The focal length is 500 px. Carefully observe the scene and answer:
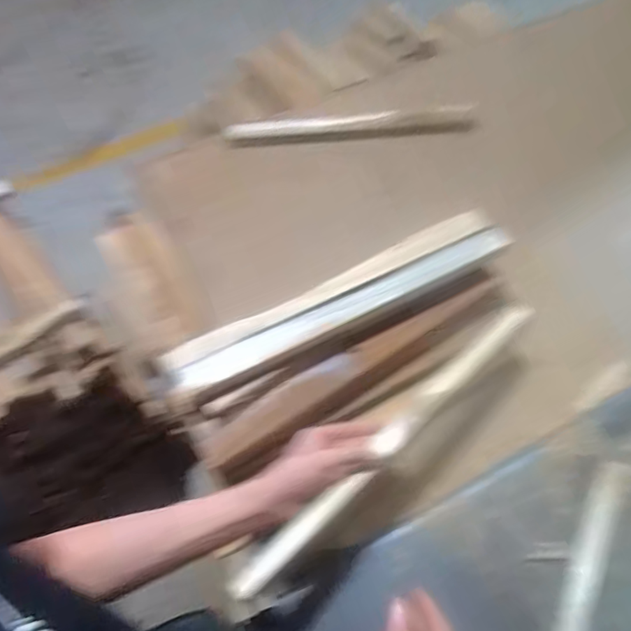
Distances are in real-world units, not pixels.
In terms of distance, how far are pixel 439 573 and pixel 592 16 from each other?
3.664 ft

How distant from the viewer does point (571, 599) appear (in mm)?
532

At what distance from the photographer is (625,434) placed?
24.40 inches

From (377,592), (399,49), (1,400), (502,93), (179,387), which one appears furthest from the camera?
(399,49)

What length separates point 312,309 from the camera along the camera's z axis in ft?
2.149

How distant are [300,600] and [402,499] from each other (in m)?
0.171

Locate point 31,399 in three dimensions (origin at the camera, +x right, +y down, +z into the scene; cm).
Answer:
(-46.1, 13.9, 84.6)

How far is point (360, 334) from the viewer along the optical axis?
669 mm

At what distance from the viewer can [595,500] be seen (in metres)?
0.583

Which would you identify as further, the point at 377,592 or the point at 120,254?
the point at 120,254

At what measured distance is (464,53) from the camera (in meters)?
1.110

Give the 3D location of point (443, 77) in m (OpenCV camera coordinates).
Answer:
(0.281, -0.515, 1.112)

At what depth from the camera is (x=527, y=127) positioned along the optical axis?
112.2cm

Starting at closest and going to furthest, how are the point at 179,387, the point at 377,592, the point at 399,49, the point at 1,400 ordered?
the point at 377,592 < the point at 179,387 < the point at 1,400 < the point at 399,49

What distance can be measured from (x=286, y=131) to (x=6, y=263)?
1.869 ft

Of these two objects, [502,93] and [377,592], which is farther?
[502,93]

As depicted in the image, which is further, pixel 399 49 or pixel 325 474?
pixel 399 49

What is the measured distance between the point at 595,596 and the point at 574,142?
993 millimetres

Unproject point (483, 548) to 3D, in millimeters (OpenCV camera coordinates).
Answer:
(198, 274, 563)

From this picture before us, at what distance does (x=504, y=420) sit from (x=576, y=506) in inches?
5.42

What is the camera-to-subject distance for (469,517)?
0.590 meters

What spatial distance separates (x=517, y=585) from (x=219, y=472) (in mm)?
369

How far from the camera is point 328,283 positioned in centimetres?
67.8
